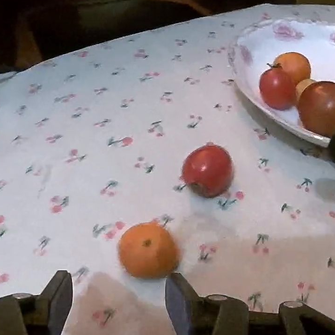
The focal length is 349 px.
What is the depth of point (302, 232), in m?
0.184
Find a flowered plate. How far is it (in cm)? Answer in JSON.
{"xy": [308, 36], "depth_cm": 26.9}
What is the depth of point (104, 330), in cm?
17.1
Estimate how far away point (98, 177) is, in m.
0.236
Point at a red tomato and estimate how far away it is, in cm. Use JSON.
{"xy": [208, 170], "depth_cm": 19.7}
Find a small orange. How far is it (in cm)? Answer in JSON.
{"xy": [147, 249], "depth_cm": 17.2}
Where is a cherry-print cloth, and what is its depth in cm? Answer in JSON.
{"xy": [22, 174], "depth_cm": 25.0}
